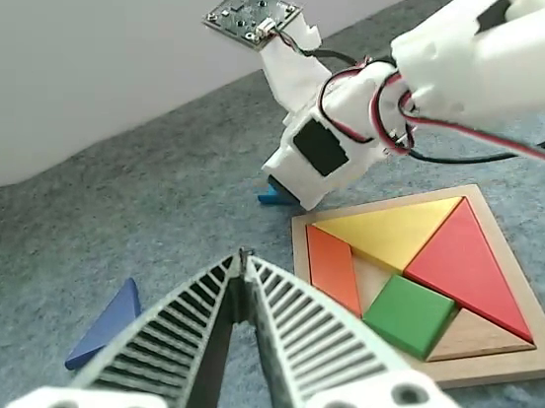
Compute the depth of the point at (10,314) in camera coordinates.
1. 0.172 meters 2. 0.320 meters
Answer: 2. 0.320 meters
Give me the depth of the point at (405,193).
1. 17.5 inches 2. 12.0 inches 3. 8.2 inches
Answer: 2. 12.0 inches
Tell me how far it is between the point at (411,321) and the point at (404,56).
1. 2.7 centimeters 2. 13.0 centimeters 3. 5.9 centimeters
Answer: 2. 13.0 centimeters
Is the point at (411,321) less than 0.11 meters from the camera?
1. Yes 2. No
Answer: 2. No
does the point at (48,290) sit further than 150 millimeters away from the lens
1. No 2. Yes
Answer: 2. Yes
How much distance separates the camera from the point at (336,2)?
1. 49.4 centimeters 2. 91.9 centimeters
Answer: 1. 49.4 centimeters
